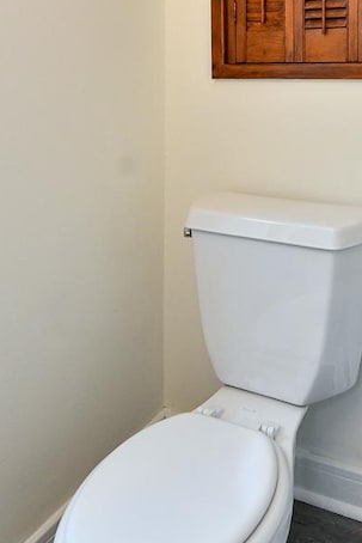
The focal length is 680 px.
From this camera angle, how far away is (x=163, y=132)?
77.3 inches

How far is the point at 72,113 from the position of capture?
1.59 meters

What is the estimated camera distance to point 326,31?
1688mm

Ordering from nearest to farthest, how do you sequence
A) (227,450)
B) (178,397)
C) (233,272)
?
(227,450), (233,272), (178,397)

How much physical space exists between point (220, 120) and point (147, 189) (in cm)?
28

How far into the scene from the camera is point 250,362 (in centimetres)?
163

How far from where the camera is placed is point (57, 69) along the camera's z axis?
154cm

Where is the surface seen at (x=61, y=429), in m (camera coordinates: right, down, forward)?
(-0.29, 0.38, 1.64)

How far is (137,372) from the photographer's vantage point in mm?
1951

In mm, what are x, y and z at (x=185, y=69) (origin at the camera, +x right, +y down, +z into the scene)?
(15, -558, 1915)

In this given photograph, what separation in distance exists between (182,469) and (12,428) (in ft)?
1.38

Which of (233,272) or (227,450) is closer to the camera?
(227,450)

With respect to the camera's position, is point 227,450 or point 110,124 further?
point 110,124

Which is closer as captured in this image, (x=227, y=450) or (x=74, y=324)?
(x=227, y=450)

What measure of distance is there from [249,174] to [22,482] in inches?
38.0

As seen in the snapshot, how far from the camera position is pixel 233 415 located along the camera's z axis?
5.20 feet

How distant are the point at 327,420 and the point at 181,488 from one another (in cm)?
74

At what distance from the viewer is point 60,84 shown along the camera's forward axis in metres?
1.55

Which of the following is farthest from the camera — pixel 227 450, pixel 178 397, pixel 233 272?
pixel 178 397

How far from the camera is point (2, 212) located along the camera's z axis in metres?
1.42

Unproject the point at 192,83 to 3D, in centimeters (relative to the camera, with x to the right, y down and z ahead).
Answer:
(3, -52, 191)

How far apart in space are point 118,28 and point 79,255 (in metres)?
0.58

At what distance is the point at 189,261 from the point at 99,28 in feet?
2.23
